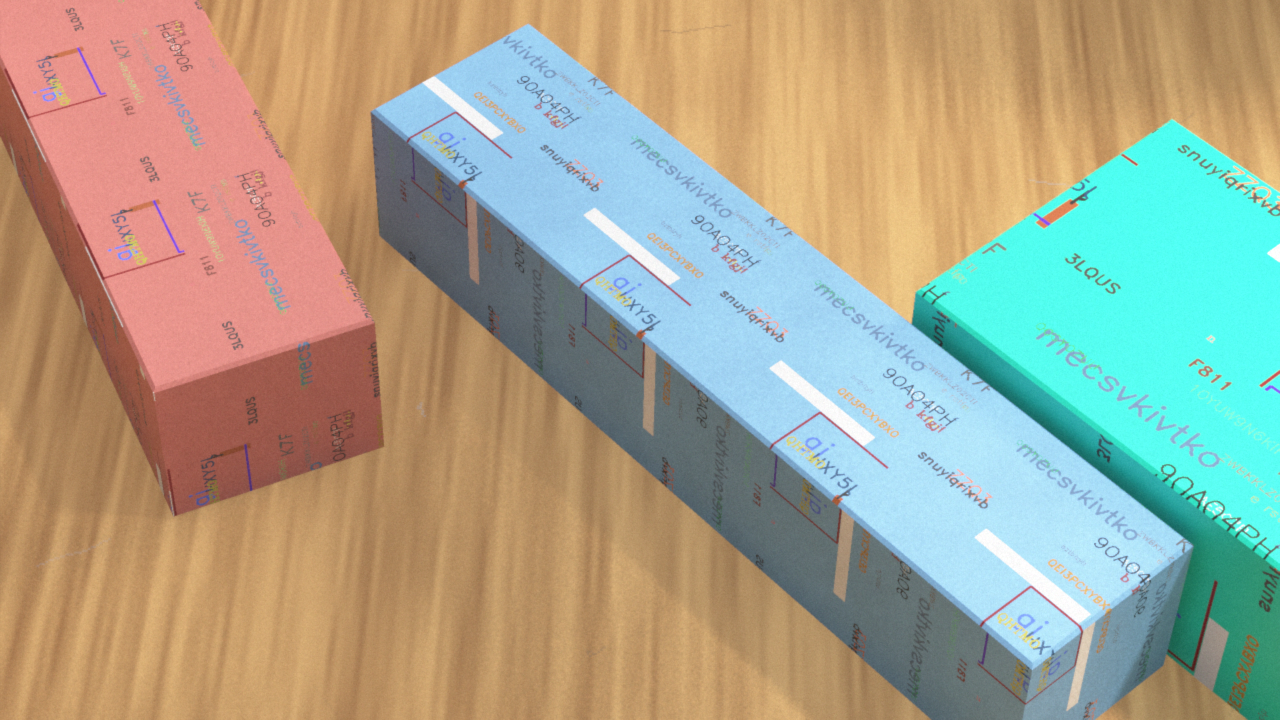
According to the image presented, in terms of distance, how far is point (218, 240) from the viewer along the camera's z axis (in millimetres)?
598

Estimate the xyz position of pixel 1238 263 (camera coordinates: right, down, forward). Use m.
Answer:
(0.122, -0.020, 0.589)

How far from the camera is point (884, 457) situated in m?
0.56

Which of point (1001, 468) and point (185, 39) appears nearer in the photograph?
point (1001, 468)

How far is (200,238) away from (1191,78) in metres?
0.25

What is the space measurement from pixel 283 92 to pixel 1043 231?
196 mm

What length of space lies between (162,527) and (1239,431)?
0.22 meters

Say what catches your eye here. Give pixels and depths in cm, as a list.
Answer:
- box (776, 394): 57.2 cm

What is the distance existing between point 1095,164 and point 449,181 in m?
0.16

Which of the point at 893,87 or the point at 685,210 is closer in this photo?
the point at 685,210

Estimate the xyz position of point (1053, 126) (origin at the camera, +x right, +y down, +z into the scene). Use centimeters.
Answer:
(9.8, -5.6, 68.5)

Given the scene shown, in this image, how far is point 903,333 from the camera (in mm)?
584

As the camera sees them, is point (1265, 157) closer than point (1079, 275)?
No

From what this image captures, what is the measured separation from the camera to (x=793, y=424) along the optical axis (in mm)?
567

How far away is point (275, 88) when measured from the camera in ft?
2.26

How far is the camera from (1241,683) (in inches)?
22.21

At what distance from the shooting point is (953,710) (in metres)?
0.56

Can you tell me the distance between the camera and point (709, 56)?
2.296 feet
